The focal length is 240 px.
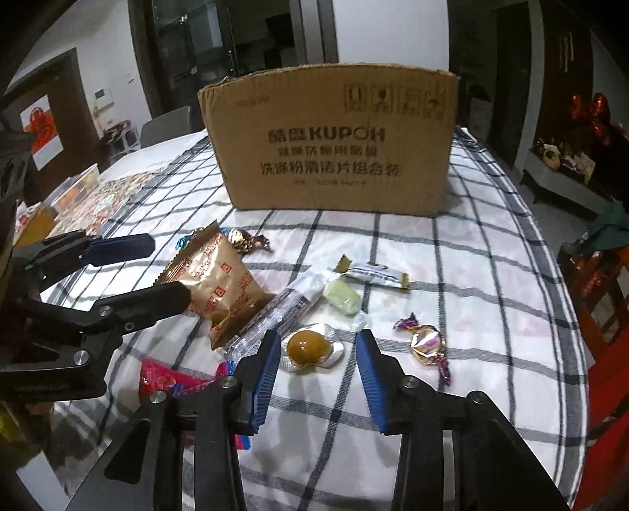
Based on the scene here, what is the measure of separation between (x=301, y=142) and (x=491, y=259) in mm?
210

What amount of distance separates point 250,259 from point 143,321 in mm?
137

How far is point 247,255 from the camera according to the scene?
0.224m

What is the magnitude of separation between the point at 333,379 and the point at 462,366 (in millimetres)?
88

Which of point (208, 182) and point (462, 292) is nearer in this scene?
point (462, 292)

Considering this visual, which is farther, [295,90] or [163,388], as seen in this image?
[295,90]

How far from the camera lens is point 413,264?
0.197m

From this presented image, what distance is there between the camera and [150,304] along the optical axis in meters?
0.094

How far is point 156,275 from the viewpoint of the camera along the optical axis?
0.721 ft

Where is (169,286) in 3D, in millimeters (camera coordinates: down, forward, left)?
(8, 104, 74)

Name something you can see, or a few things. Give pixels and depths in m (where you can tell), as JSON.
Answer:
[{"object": "checked tablecloth", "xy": [451, 275], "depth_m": 0.184}, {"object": "open brown cardboard box", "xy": [334, 149], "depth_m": 0.196}, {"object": "clear-wrapped amber candy", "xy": [309, 347]}]

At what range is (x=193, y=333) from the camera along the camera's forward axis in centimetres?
17.1

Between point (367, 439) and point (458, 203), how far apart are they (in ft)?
0.870

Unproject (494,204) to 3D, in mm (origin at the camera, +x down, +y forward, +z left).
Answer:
(-85, 245, -228)

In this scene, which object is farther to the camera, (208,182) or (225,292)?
(208,182)

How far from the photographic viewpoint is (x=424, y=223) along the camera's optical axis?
0.230m

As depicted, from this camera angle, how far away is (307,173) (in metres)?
0.220

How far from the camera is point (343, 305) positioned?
164mm
